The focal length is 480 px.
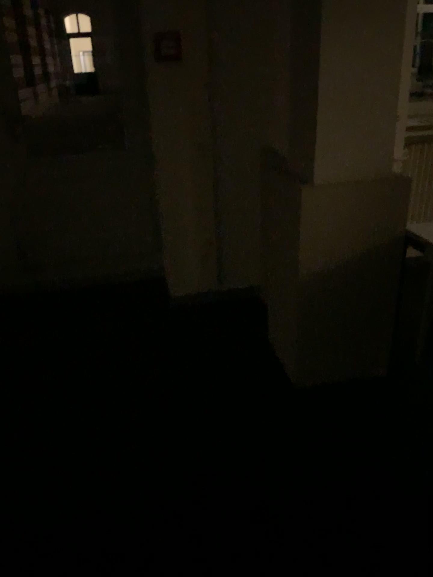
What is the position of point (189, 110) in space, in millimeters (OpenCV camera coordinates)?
(-141, -928, 2615)

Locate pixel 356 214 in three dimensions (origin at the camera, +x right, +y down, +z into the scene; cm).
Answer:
(58, -28, 201)

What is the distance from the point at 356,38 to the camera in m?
1.77

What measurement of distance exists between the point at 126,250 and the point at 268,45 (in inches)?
64.0

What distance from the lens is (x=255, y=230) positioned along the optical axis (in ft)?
9.92

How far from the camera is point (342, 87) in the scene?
184 centimetres

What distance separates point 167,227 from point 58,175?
0.83 m

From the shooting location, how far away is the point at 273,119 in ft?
8.98

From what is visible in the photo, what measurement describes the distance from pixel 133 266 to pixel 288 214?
1.64 m

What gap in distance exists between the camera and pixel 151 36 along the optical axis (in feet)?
8.16

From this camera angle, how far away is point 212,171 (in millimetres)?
2838

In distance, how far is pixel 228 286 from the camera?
10.5 feet

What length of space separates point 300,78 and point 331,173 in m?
0.42

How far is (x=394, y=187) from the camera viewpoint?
2.01 meters

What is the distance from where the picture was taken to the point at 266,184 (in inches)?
114

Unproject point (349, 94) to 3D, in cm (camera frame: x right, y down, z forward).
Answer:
(51, -72, 185)
